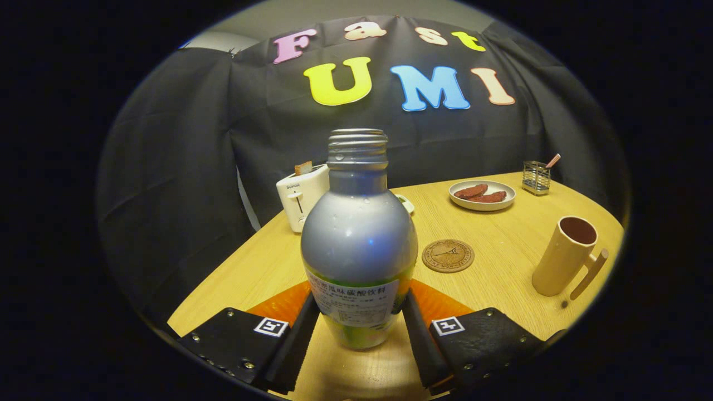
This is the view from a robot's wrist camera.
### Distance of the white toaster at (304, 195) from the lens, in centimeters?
38.1 centimeters

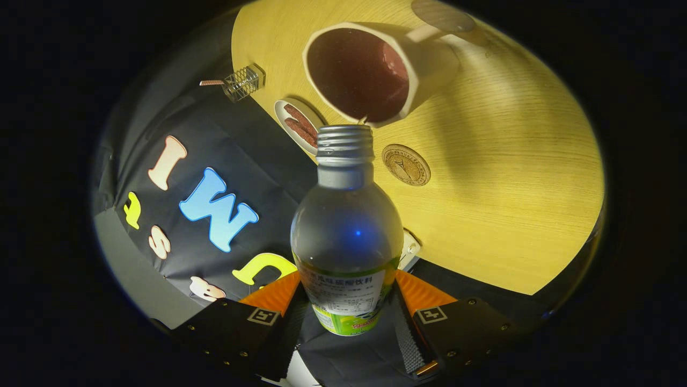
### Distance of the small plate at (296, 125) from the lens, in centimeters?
39.0 centimeters

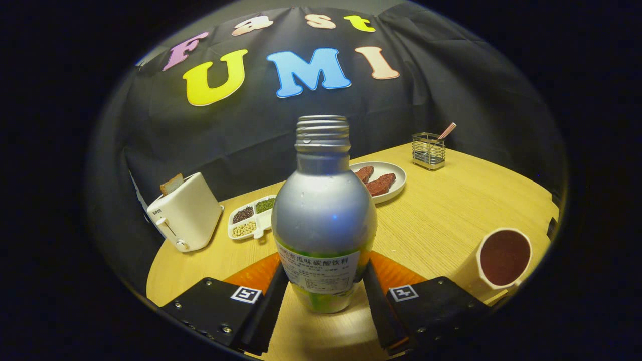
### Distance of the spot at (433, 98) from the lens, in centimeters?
62.9 centimeters

